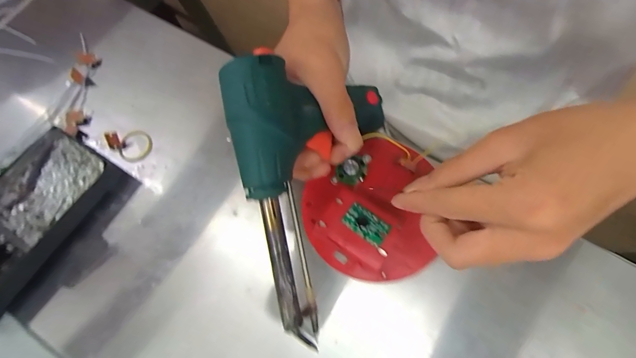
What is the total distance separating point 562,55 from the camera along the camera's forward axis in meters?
0.31

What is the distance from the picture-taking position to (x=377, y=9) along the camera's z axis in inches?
13.80

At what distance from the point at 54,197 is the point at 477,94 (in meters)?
0.41

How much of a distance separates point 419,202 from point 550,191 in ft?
0.23

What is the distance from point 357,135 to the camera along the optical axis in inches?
9.28

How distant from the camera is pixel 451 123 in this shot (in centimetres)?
37.0

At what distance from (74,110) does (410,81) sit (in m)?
0.35

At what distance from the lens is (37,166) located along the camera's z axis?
0.29 m

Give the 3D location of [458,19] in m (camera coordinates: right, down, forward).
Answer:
(0.128, -0.145, 0.295)

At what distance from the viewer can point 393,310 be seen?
4.355 feet

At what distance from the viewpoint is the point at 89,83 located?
0.34 metres

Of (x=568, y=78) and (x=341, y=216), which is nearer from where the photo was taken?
(x=341, y=216)

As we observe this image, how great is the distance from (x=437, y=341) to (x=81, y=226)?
1.29 m

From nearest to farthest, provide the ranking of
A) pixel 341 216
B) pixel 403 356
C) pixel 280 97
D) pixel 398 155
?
pixel 280 97, pixel 341 216, pixel 398 155, pixel 403 356

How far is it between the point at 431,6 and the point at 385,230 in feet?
0.69

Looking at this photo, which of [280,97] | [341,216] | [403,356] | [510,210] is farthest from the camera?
[403,356]

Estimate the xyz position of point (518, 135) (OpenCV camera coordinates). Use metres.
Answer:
(0.116, -0.025, 0.188)

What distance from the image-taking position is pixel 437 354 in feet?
3.98

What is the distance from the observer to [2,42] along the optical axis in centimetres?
37.1

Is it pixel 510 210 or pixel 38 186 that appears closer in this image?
pixel 510 210

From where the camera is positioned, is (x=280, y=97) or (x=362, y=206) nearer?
(x=280, y=97)

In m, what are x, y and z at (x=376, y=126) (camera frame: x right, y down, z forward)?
(0.052, -0.046, 0.288)
